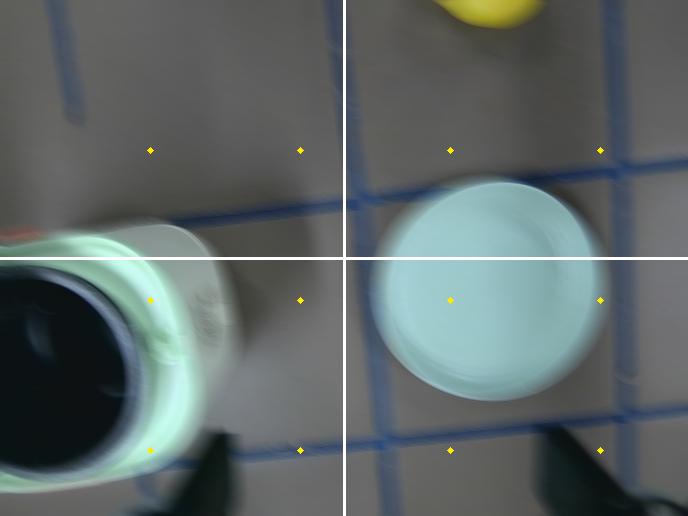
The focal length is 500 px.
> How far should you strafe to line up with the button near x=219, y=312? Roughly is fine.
In the left-right direction, the button near x=219, y=312 is displaced from the claw by 4 in to the left.
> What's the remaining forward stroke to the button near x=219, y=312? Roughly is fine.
The forward offset of the button near x=219, y=312 from the gripper's fingertips along the gripper's axis is 9 in.
